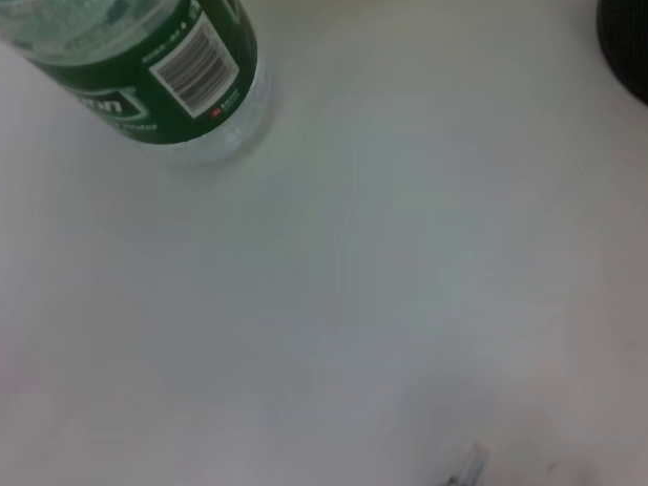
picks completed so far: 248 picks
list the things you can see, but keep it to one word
Bottle
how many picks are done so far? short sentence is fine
248 picks are done so far.
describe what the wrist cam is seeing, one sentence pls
A plain pale grey-white surface with part of a clear plastic bottle with a green label at the top left, a black object cut off at the top right, and a small blurry thing at the bottom edge.
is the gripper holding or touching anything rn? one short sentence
No, nothing appears to be held or touched in this view.
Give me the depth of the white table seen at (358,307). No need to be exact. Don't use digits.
Two hundred fourteen millimetres
